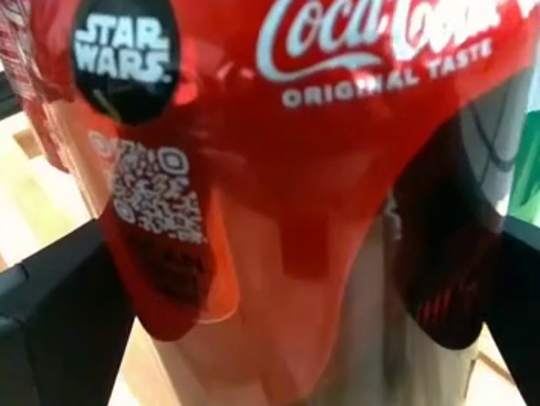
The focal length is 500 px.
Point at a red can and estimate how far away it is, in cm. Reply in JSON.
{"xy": [286, 14], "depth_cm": 4.9}
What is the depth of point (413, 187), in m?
0.059
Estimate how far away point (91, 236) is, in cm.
8.4
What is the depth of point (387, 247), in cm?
6.2
